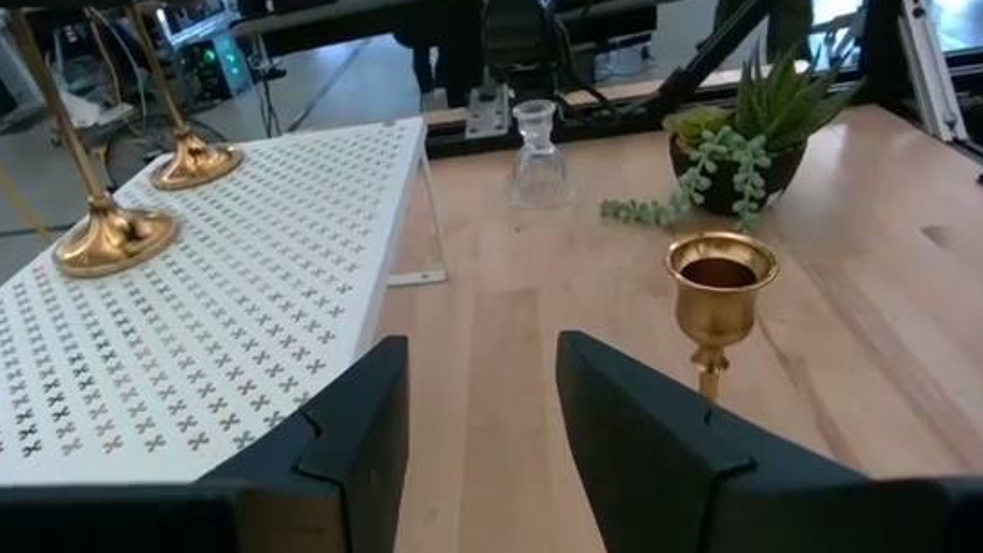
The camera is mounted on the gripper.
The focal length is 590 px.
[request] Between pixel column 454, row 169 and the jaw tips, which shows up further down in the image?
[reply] the jaw tips
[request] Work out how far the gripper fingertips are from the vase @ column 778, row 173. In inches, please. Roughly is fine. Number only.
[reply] 17
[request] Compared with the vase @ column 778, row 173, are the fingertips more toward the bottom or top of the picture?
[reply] bottom
